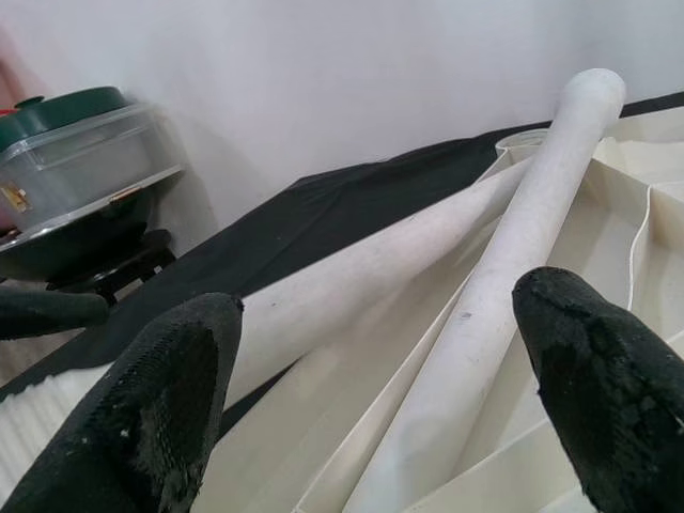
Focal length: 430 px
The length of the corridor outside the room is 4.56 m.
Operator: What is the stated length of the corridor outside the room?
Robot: The stated length of the corridor is 4.56 m.
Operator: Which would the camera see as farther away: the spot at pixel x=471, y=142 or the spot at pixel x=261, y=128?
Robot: The spot at pixel x=261, y=128.
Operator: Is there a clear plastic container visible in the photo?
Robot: Yes, on the left.
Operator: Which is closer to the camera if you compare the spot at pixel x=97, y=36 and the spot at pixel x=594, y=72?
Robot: The spot at pixel x=594, y=72.
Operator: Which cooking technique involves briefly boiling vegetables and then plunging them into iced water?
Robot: Blanching
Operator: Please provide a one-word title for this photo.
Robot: Workspace
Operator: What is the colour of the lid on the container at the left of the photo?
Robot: The lid is dark green.
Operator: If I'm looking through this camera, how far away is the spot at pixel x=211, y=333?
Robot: 8.0 cm.
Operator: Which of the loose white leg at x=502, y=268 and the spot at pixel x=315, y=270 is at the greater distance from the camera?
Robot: The spot at pixel x=315, y=270.
